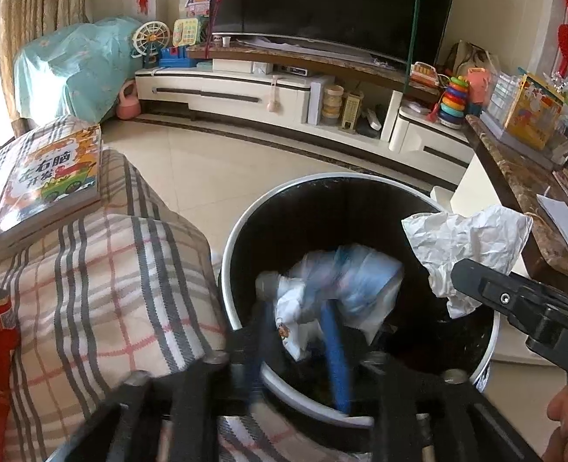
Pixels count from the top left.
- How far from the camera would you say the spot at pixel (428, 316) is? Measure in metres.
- Its depth is about 0.217 metres.
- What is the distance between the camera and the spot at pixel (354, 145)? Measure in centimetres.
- The spot at pixel (354, 145) sits about 118.8 centimetres away.
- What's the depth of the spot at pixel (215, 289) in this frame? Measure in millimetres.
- Looks like 194 millimetres.
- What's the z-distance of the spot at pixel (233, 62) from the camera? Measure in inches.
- I'd estimate 45.6 inches.
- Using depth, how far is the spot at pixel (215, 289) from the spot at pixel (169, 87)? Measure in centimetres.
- Best guess: 157.2 centimetres.
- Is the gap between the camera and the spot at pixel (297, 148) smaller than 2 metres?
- yes
